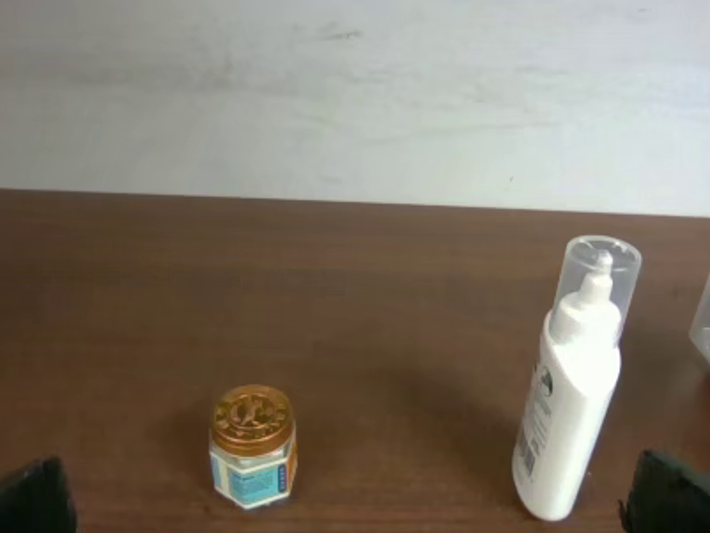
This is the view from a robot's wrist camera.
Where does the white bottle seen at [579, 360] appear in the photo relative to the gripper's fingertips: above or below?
above

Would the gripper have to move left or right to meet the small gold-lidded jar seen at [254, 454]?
left

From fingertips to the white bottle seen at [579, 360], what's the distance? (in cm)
about 17.2cm

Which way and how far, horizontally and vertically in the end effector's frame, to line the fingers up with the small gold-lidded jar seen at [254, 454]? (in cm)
left: 4.7cm, then down: 11.7cm

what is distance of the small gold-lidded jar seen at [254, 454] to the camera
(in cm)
about 26.6cm

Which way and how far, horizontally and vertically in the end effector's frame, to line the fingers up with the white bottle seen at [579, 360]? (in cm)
right: 9.3cm, then down: 6.2cm

